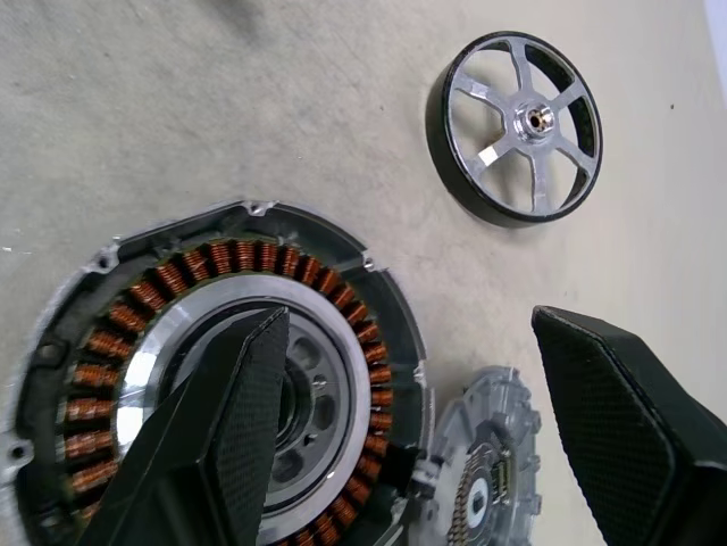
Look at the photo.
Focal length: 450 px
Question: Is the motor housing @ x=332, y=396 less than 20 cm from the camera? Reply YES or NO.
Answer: YES

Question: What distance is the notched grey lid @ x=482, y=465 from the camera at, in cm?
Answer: 15.1 cm

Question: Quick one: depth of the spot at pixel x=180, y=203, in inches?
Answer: 4.6 in

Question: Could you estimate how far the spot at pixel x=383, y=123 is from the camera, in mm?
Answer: 168 mm

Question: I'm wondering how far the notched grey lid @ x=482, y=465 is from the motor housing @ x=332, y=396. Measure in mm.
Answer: 72 mm

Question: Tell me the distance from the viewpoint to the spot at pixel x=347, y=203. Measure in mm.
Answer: 151 mm

